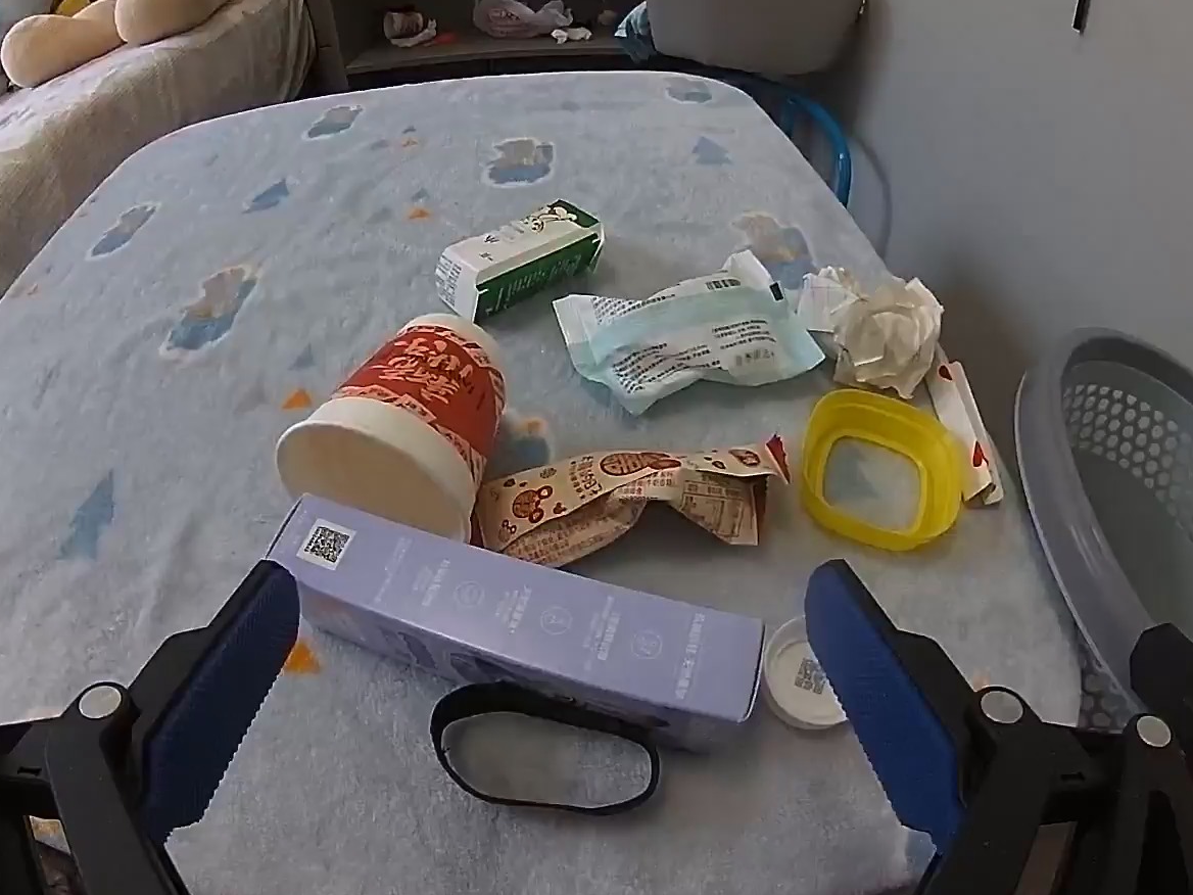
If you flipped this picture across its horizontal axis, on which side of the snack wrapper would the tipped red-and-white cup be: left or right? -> Left
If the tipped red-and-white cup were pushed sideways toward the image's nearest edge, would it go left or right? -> Left
